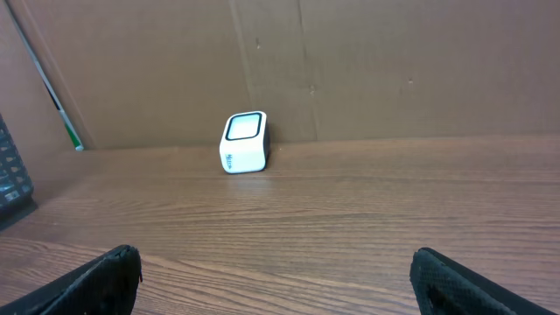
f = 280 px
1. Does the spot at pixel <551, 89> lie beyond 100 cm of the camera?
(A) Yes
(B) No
B
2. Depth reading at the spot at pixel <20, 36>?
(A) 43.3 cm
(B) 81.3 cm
B
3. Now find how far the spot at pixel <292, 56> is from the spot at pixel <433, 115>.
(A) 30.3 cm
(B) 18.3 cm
A
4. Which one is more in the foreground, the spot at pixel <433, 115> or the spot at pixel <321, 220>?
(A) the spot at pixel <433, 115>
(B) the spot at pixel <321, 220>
B
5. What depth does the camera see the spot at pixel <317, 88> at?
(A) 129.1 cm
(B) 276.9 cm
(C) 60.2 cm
C
